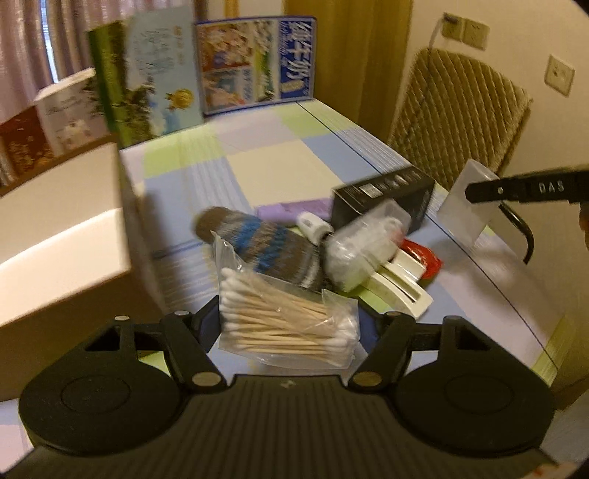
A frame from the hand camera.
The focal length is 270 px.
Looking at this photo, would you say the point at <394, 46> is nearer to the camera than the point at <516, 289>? No
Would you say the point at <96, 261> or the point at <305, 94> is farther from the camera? The point at <305, 94> sits farther back.
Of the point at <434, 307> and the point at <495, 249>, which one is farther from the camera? Probably the point at <495, 249>.
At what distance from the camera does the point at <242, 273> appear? It's about 13.9 centimeters away.
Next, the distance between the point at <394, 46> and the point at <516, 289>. roughly 88.6 centimeters
